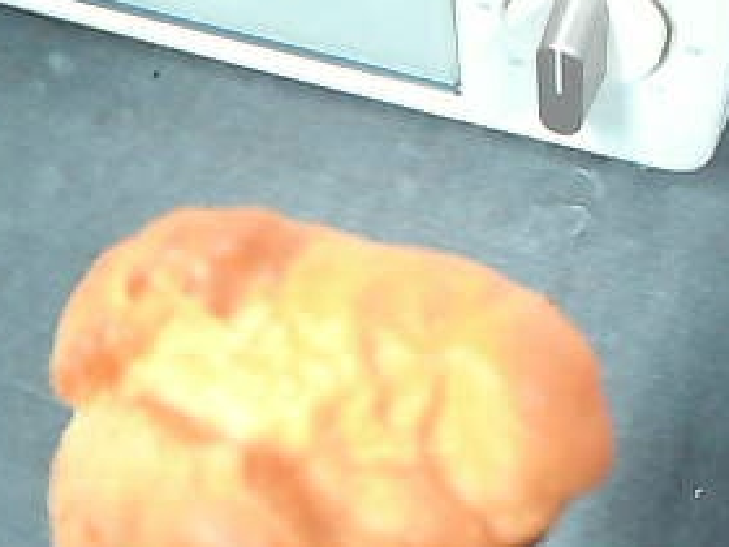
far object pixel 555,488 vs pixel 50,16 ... Pixel 50,16
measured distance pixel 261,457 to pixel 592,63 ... 18.1 cm
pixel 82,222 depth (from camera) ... 35.3 cm
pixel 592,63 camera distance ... 25.4 cm
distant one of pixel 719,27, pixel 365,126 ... Pixel 365,126
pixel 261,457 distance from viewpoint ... 9.2 cm
